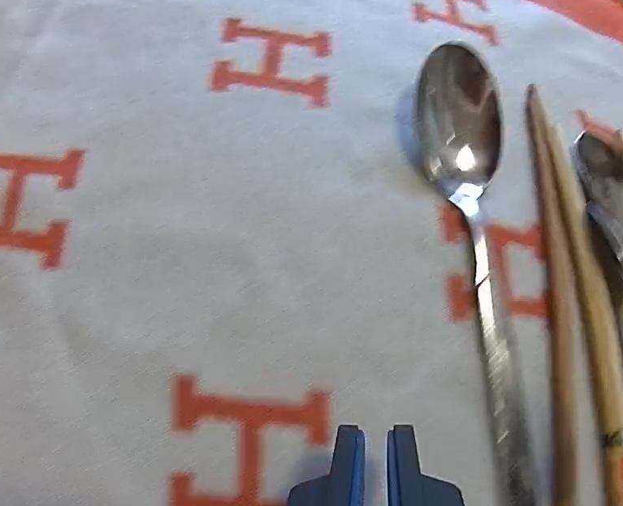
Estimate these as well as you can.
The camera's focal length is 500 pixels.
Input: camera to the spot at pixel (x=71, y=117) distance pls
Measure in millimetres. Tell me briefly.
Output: About 164 mm from the camera.
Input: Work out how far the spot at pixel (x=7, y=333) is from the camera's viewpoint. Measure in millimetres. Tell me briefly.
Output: Estimated at 131 mm.
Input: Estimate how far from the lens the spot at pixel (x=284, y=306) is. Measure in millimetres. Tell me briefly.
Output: Looks like 151 mm.
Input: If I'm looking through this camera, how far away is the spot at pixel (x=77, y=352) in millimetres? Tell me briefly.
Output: 133 mm from the camera.
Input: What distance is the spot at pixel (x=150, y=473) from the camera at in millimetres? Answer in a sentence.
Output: That's 124 mm.
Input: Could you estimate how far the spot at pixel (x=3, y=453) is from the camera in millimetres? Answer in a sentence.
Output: I'd estimate 117 mm.
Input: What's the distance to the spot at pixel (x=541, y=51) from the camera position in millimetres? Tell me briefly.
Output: About 235 mm from the camera.
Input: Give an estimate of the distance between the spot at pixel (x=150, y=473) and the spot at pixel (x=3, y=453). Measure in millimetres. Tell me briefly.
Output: approx 47 mm
